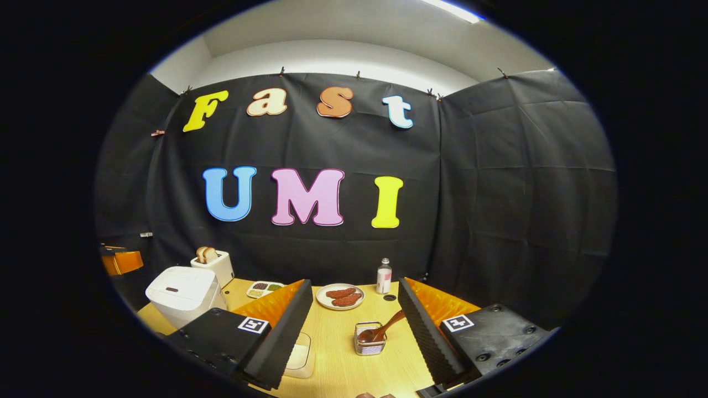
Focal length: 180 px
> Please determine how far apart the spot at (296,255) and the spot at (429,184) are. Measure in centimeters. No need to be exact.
Going straight from the spot at (296,255) to the spot at (429,184) covers 91 cm.
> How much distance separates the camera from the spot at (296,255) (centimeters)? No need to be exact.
The spot at (296,255) has a depth from the camera of 84 cm.
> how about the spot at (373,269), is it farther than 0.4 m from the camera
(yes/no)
Yes
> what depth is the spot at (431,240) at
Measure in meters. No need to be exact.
The spot at (431,240) appears at a camera distance of 1.04 m.
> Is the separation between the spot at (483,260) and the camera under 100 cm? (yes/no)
Yes
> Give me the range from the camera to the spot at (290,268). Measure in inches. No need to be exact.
The distance between the lens and the spot at (290,268) is 33 in.
